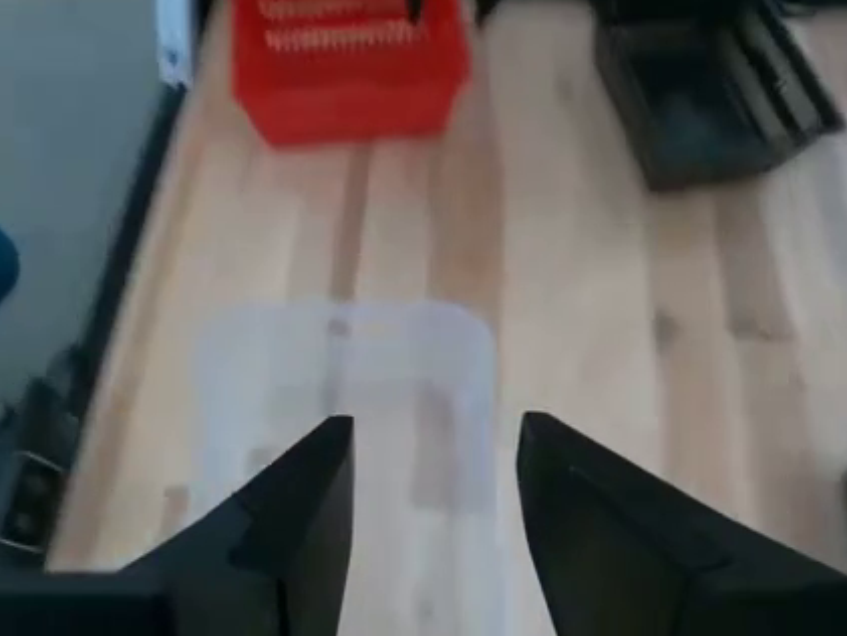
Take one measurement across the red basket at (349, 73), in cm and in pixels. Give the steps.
True size ≈ 16.1 cm
Opposite edges: (234, 63), (465, 46)
Size in pixels = sqrt((465 - 234)^2 + (63 - 46)^2) = 232 px
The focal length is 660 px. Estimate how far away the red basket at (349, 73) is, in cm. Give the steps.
Distance = focal length * true size / size in pixels = 660 * 16.1 / 232 = 45.8 cm
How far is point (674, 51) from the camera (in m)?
0.484
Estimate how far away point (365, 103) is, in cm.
44.0
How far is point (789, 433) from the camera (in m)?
0.356
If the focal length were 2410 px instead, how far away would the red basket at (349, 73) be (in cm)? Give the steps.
Distance = focal length * true size / size in pixels = 2410 * 16.1 / 232 = 167.2 cm
